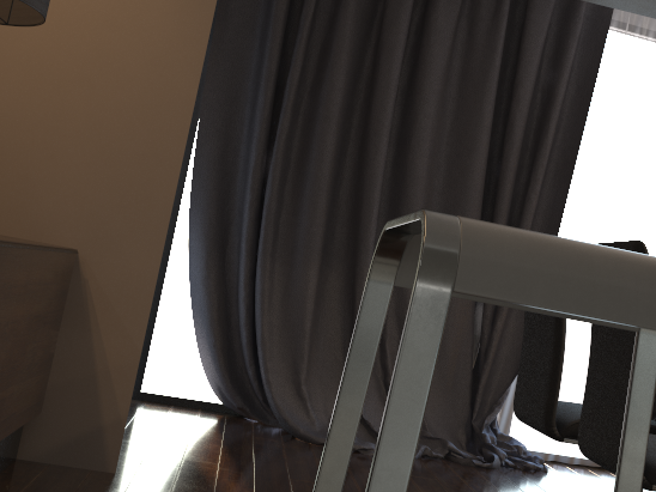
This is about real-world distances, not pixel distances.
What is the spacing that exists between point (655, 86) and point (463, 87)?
1207 mm

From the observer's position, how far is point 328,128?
518cm

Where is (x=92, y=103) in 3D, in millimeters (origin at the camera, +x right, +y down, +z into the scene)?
(-763, -470, 3575)

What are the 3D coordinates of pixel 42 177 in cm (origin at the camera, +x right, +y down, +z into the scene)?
(-91, -22, 356)

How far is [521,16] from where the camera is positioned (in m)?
5.53

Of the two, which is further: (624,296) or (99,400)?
(99,400)

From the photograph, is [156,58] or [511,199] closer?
[156,58]

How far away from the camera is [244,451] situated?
438cm

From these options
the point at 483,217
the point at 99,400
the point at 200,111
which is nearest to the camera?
the point at 99,400

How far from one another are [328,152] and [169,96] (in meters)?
1.67

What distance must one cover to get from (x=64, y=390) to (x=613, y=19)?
3717 mm

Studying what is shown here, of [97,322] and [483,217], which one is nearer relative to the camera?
[97,322]

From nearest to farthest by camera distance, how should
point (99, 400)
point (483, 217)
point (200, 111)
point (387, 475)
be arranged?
1. point (387, 475)
2. point (99, 400)
3. point (200, 111)
4. point (483, 217)

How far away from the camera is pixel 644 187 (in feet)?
18.9

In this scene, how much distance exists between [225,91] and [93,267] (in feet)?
6.29

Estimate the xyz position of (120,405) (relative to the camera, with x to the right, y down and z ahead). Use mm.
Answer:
(-665, 514, 3560)

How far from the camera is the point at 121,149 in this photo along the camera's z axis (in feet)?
11.7

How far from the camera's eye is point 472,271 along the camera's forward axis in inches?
32.2

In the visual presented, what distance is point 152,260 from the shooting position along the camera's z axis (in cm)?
358

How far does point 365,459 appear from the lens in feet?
15.5

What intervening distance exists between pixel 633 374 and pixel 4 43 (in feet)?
9.44

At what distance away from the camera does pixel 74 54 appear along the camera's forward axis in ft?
11.7

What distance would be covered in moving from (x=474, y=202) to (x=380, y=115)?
0.68 metres
